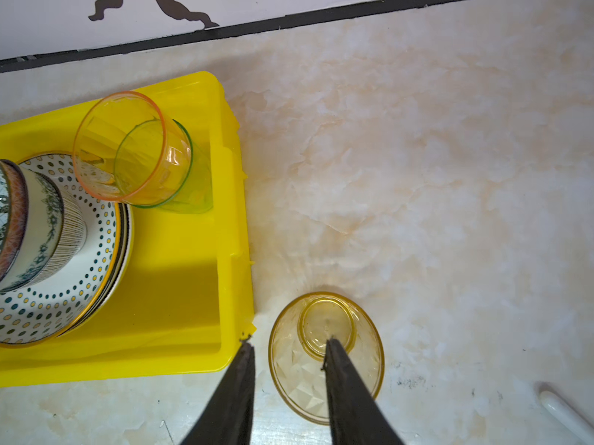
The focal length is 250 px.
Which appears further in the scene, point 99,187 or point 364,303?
point 364,303

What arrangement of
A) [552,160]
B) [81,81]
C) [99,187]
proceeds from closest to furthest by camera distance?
[99,187], [552,160], [81,81]

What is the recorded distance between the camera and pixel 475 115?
0.287m

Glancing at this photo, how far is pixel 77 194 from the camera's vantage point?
304 mm

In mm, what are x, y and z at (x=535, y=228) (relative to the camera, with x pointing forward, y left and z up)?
(263, -241, -5)

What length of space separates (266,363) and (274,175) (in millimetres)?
201

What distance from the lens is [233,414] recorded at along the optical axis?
0.212 ft

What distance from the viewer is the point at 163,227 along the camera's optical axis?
1.033 ft

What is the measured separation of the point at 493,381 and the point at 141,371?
312mm

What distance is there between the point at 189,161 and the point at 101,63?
0.325m

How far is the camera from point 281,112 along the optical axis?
0.321 m

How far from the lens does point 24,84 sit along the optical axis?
391 millimetres

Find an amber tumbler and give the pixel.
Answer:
[326, 347]

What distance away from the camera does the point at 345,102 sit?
31.1cm

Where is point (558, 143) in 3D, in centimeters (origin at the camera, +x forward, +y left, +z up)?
(27.1, -27.5, 7.9)

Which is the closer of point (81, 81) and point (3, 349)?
point (3, 349)

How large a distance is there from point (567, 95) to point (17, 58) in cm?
82.8

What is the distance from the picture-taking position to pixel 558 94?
10.96 inches

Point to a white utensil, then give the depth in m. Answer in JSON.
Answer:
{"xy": [567, 412], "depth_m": 0.230}
